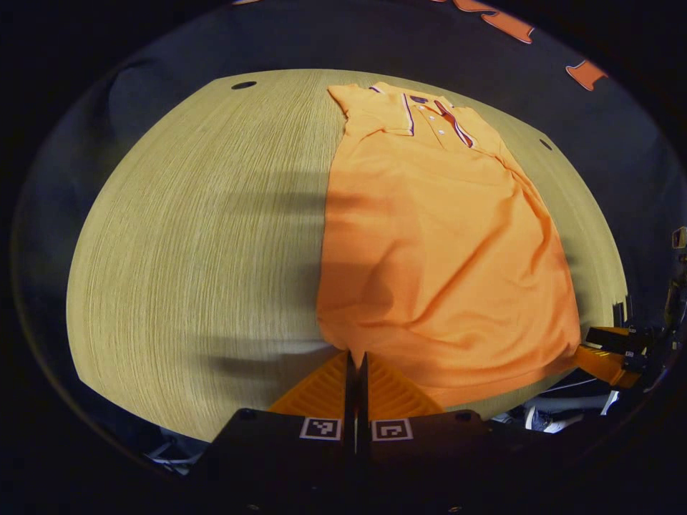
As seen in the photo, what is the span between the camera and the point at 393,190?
0.211m

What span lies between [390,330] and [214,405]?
156 mm

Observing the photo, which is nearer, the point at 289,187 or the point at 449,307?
the point at 449,307

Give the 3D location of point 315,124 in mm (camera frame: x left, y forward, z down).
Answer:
(40, 253, -198)

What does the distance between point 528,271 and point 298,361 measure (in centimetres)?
25.6

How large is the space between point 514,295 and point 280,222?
0.786 feet

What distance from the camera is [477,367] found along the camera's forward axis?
14.7 centimetres

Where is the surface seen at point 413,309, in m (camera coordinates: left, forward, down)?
(-0.053, 0.163, 0.045)

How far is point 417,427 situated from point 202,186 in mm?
267

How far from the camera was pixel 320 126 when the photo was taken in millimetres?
252

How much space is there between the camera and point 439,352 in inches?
5.82

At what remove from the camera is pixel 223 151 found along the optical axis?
217mm

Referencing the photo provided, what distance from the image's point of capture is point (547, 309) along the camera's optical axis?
18.2cm

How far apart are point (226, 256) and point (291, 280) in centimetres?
5.9

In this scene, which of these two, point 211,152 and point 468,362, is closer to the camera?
point 468,362

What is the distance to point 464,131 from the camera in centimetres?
28.9

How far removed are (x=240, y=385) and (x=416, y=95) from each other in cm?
58.1

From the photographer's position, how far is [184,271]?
15.7cm

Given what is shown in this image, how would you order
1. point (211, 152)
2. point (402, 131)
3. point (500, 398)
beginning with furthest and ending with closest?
point (402, 131) > point (211, 152) > point (500, 398)

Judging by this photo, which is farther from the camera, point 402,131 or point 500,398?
point 402,131

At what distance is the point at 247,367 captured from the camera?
0.449ft

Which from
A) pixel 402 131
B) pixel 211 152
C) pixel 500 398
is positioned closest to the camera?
pixel 500 398

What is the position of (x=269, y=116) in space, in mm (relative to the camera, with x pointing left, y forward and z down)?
(109, 257, -228)
